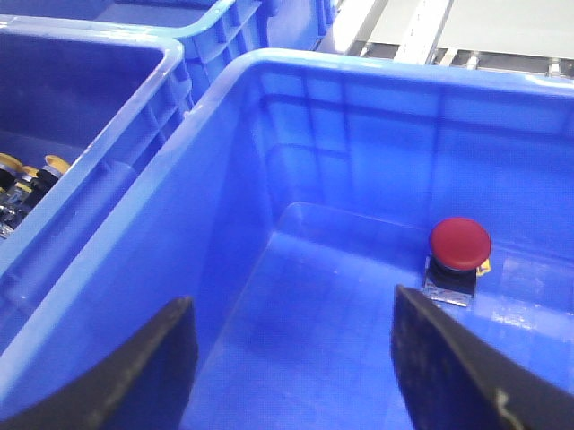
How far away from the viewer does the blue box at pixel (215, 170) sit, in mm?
284 mm
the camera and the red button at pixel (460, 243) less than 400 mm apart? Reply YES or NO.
YES
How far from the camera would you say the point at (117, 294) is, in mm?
224 mm
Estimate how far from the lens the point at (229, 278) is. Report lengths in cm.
33.4 cm
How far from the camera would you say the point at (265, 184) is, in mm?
358 mm
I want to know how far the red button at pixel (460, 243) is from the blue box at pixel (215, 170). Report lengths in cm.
16.2 cm
